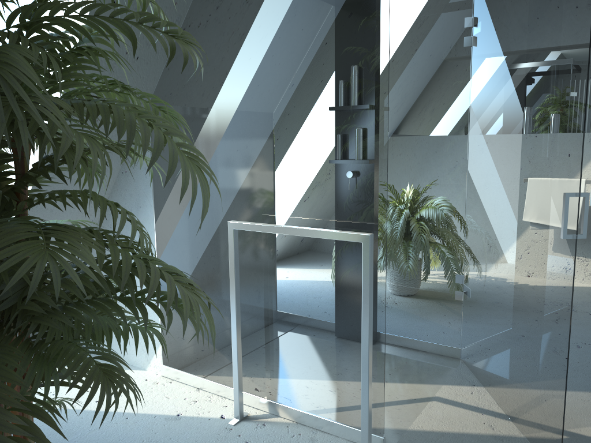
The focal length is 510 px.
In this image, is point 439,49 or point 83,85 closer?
point 83,85

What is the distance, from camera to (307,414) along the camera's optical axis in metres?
2.13

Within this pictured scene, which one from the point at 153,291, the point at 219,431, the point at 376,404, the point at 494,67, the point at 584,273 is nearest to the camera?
the point at 153,291

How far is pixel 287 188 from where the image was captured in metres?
2.04

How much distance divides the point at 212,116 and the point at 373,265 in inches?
37.3

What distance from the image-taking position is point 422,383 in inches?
98.5

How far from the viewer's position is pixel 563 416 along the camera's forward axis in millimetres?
1749

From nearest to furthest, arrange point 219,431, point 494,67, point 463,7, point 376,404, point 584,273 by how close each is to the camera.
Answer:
point 376,404 → point 219,431 → point 494,67 → point 463,7 → point 584,273

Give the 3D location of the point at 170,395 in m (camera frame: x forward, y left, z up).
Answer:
(2.42, 0.59, -0.82)

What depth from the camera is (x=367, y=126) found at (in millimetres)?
1812

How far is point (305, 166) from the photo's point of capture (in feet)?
6.49

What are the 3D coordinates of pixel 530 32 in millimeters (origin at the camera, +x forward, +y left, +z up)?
(1935, -889, 715)

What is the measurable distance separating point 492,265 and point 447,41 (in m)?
1.15

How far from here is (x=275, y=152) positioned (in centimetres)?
205

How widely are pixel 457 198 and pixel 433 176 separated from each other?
18 centimetres

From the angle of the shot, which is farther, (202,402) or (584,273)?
(584,273)

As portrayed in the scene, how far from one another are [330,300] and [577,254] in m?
3.10

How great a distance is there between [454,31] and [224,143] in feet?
4.34

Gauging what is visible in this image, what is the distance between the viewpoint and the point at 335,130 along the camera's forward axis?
6.18 feet

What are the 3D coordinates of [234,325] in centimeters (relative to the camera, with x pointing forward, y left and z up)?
(212, 25, -43)

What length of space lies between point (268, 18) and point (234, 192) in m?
0.72

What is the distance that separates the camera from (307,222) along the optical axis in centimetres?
201

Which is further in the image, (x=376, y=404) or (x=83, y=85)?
(x=376, y=404)
